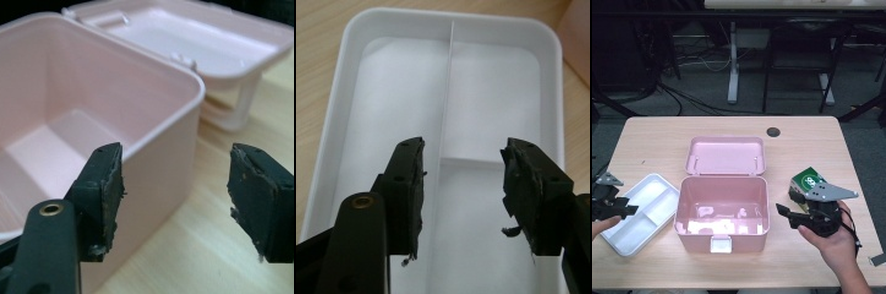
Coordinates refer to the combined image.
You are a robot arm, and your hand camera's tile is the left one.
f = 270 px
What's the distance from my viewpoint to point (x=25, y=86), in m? Roughly 0.299 metres from the viewpoint.
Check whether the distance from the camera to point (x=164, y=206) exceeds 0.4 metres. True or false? false
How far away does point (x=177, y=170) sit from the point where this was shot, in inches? The depth is 7.9 inches.
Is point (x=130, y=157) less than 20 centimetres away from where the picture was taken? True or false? true
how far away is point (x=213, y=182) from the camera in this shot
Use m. The camera is 0.276 metres from point (x=213, y=182).
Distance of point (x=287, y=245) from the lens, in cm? I'd say 7.2 centimetres.
